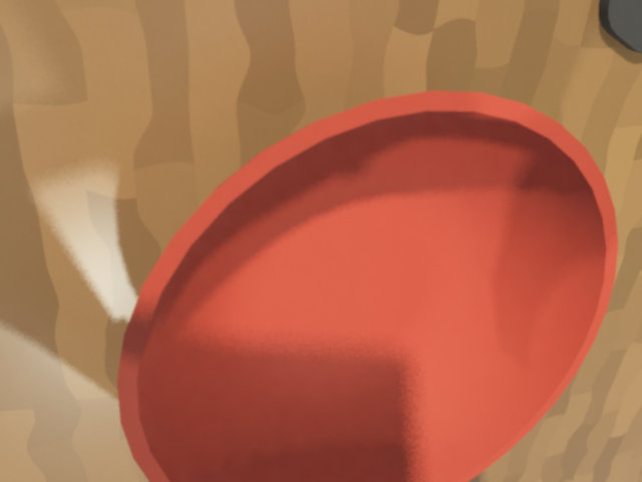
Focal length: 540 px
- Find the distance between the bowl at (373, 299) and the camera. Measure in centimeters.
- 13 centimeters
- How much distance lies between the bowl at (373, 299) and the point at (36, 441), point to point? Measure in centimeters.
- 8 centimeters
- Let me check the distance from the point at (614, 127) to the point at (174, 92). Measure in centimeters.
- 11 centimeters
